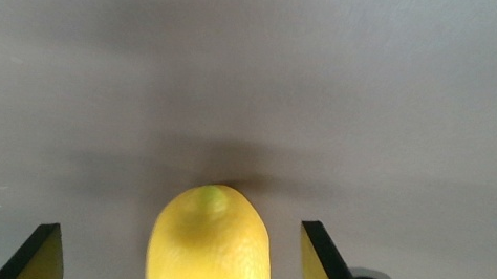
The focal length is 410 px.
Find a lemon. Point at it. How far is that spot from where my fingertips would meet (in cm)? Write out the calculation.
Where the fingertips would meet: at (181, 229), depth ≈ 16.4 cm
Lemon: at (208, 258), depth ≈ 18.0 cm
Ahead = object depth - fingertip depth = 18.0 - 16.4 = 1.6 cm
Right of the fingertips ≈ 1.1 cm
Down from the fingertips ≈ 1.9 cm
Distance = √(ahead² + right² + down²) = √(1.6² + 1.1² + 1.9²) = 2.7 cm
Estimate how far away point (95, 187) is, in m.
0.240
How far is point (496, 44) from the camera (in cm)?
18.6
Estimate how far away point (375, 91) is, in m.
0.201
